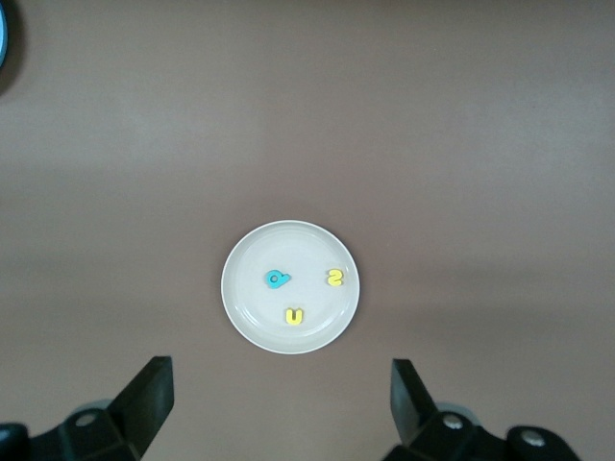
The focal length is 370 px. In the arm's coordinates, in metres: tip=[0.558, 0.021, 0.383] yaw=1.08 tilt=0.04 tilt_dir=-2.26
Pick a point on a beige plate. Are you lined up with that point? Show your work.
Beige plate: at (245, 306)
Where the gripper would land: (309, 244)
Error right in the picture ≈ -0.097 m
Error up in the picture ≈ -0.093 m
Picture right, in the arm's axes = (cos(yaw), sin(yaw)) = (cos(1.08), sin(1.08)) = (0.471, 0.882)
Picture up, in the arm's axes = (-sin(yaw), cos(yaw)) = (-0.882, 0.471)
Move = error right · picture right + error up · picture up = -0.097 · (0.471, 0.882) + (-0.093) · (-0.882, 0.471) = (0.036, -0.129) m
New position = tip + move = (0.558, 0.021) + (0.036, -0.129) = (0.594, -0.108) m
Distance to move = √(0.036² + (-0.129)²) = 0.134 m
Lined up (within 0.02 m)? 0.134 ≥ 0.02, so no
